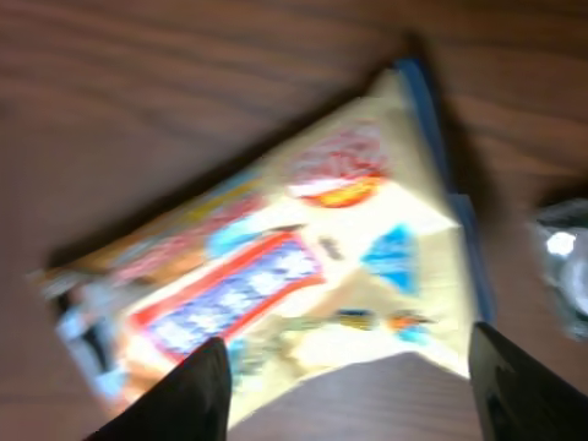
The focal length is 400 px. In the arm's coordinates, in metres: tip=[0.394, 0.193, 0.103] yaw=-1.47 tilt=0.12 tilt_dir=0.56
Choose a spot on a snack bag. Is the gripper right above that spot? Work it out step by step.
Snack bag: at (311, 263)
Spot straight below the gripper: (347, 244)
Gap right in the image ≈ -0.015 m
Gap up in the image ≈ -0.010 m
Image right, in the arm's axes = (cos(yaw), sin(yaw)) = (cos(-1.47), sin(-1.47)) = (0.101, -0.995)
Image up, in the arm's axes = (-sin(yaw), cos(yaw)) = (0.995, 0.101)
Move = gap right × image right + gap up × image up = -0.015 × (0.101, -0.995) + (-0.010) × (0.995, 0.101) = (-0.011, 0.014) m
New position = tip + move = (0.394, 0.193) + (-0.011, 0.014) = (0.383, 0.207) m
Length of the move = √((-0.011)² + 0.014²) = 0.018 m
Lined up (within 0.02 m)? 0.018 < 0.02, so yes
